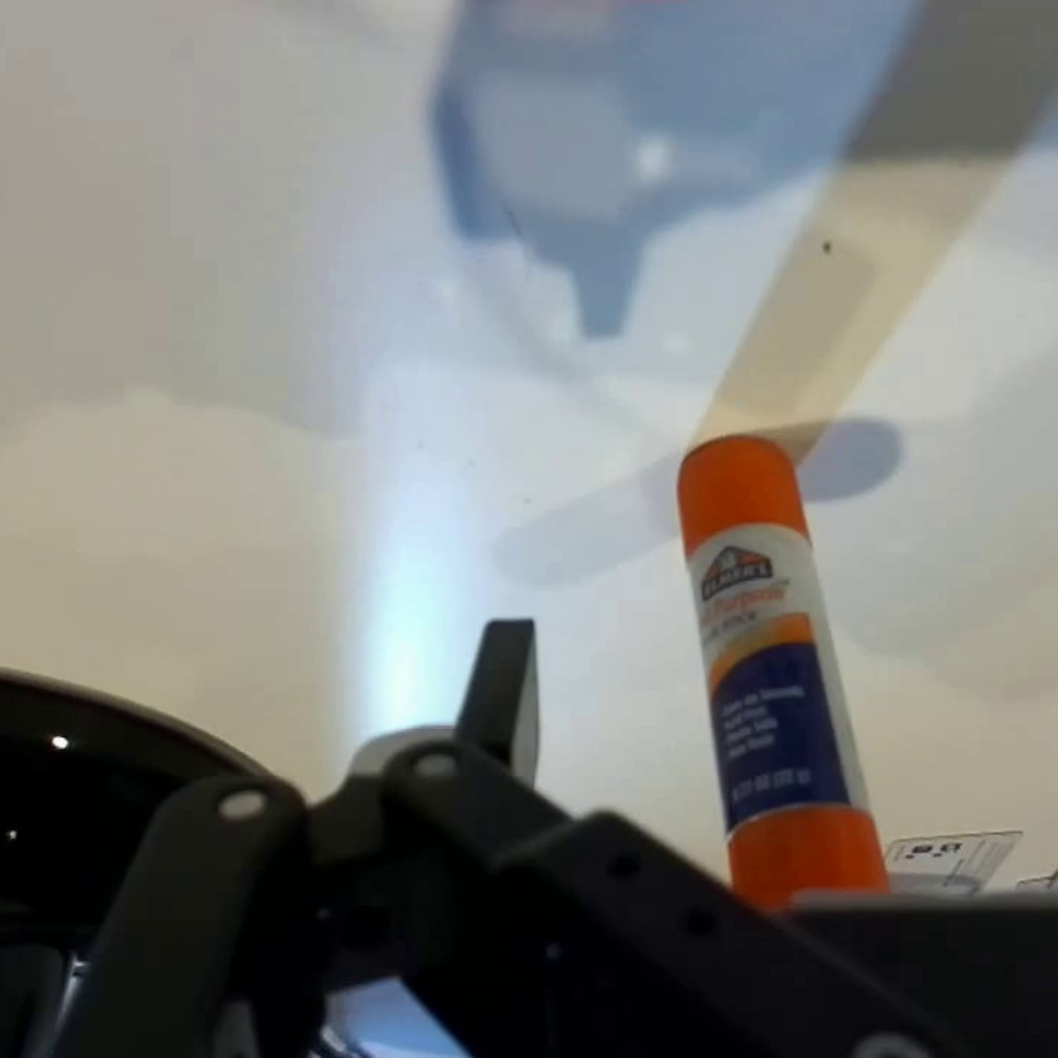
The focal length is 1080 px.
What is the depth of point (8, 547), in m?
0.245
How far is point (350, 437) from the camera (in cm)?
22.6
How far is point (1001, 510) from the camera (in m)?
0.262
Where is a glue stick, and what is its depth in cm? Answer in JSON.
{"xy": [778, 670], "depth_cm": 19.8}
